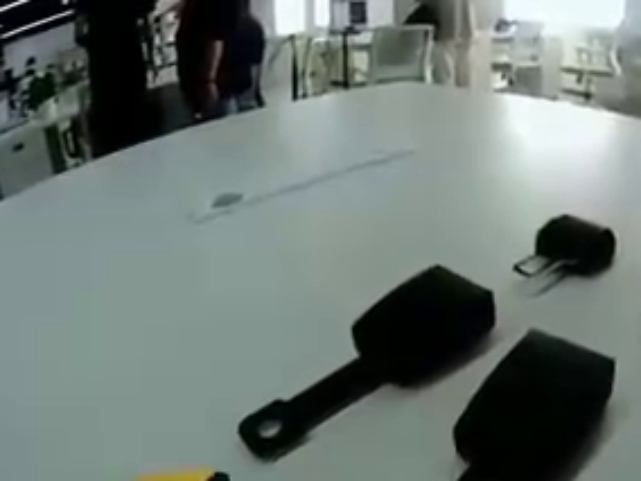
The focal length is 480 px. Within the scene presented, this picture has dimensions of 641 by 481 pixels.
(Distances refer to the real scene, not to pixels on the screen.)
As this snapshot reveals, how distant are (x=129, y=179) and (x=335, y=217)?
1.317 ft

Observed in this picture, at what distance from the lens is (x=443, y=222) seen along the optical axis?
0.40m

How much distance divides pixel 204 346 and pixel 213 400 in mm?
50

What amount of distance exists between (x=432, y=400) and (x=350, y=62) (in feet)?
8.64

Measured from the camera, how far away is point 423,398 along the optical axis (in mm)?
229

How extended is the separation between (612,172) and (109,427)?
0.53 metres

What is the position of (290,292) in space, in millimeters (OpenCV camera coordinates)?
(-22, 36, 340)

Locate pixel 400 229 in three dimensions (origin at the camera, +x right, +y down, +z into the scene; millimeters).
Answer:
(68, -9, 403)

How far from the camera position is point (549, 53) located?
131.20 inches

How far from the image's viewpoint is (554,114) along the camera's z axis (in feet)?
2.34

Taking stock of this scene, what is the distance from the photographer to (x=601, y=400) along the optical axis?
17.0 centimetres

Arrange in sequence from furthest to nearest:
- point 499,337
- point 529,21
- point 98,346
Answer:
1. point 529,21
2. point 98,346
3. point 499,337

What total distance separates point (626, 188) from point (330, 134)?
1.450 ft

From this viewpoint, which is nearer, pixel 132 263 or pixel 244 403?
pixel 244 403

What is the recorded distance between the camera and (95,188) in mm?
681

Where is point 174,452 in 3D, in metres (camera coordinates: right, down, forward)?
(-0.081, 0.102, 0.219)

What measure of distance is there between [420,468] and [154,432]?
0.14 meters

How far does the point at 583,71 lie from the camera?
10.397 ft

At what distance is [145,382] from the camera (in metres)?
0.27

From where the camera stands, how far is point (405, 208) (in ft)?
1.44

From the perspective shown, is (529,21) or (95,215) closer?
(95,215)

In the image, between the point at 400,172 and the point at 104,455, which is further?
the point at 400,172

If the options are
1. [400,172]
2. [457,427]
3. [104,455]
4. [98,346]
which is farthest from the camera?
[400,172]
